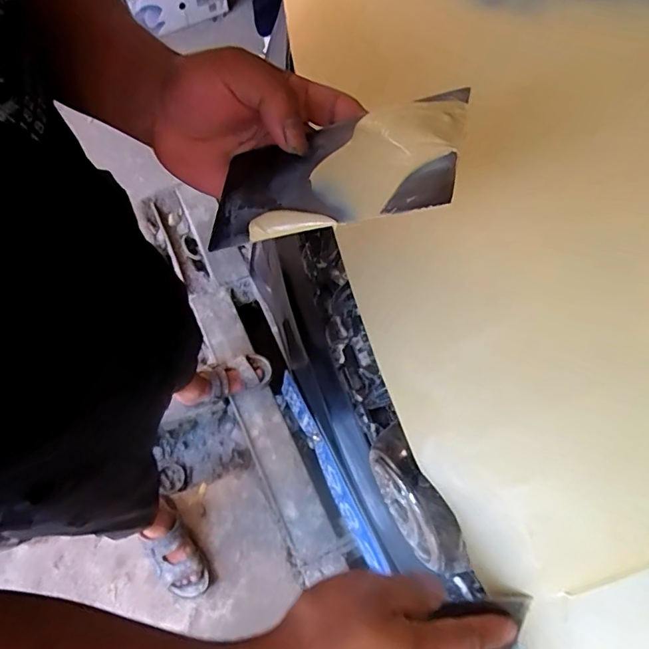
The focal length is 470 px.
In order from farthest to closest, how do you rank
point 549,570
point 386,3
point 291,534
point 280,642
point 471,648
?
point 291,534 > point 386,3 > point 549,570 > point 471,648 > point 280,642

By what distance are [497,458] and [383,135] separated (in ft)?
0.726

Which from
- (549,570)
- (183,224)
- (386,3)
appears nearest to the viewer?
(549,570)

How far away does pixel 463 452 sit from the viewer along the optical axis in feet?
1.071

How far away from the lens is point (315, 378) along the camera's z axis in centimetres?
69.8

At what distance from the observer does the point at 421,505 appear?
39.3cm

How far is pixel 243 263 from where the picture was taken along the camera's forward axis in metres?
1.405

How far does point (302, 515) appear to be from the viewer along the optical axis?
3.920 feet

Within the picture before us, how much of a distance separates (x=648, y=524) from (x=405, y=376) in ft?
0.557

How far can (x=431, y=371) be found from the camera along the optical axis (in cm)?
34.9

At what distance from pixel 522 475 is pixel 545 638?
0.317 ft

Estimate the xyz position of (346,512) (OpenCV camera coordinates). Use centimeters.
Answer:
(3.3, 28.4, 71.3)

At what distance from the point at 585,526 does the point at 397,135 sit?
25.7 centimetres

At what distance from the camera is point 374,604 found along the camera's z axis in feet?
0.818

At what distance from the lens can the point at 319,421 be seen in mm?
687

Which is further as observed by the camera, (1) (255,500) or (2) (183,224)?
(2) (183,224)

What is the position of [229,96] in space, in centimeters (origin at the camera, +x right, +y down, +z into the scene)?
(-5.0, -12.0, 24.8)

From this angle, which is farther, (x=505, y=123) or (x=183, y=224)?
(x=183, y=224)

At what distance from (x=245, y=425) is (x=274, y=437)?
8.9 cm

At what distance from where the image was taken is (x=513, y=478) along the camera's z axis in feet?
1.023

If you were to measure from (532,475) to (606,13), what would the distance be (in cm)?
34.3

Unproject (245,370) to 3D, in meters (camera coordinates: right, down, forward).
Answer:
(-0.212, 0.123, 1.258)
